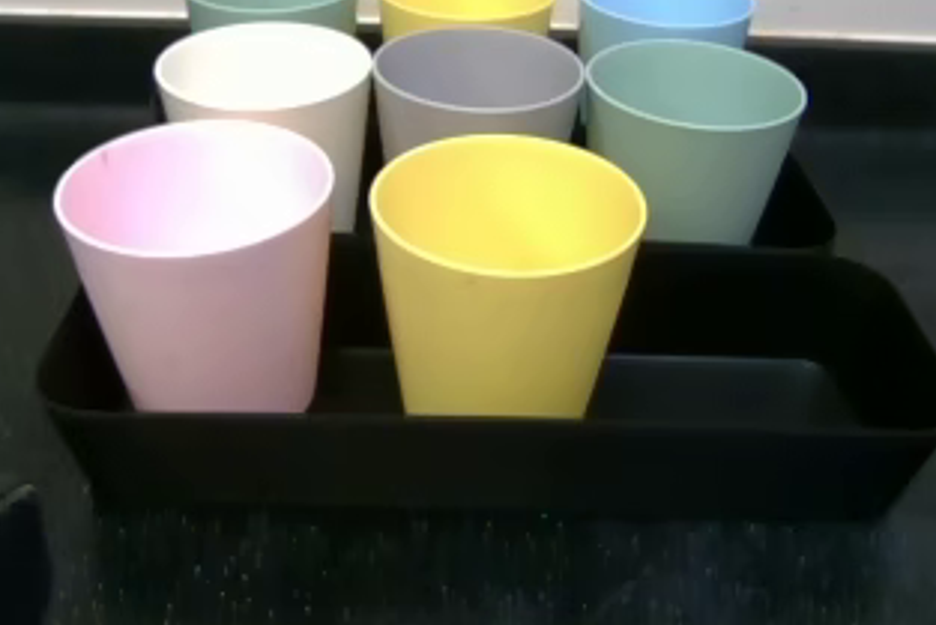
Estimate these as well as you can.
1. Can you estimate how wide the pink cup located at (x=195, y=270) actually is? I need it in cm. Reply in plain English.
The pink cup located at (x=195, y=270) measures 6.6 centimetres across.
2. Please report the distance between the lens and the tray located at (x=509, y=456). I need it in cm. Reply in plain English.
The estimated depth of the tray located at (x=509, y=456) from the camera is 26.5 centimetres.
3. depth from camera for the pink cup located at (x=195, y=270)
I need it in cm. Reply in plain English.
From the lens, the pink cup located at (x=195, y=270) is about 24.5 centimetres away.
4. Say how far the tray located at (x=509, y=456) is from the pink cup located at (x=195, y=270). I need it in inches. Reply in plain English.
The estimated distance from the pink cup located at (x=195, y=270) to the tray located at (x=509, y=456) is 3.8 inches.
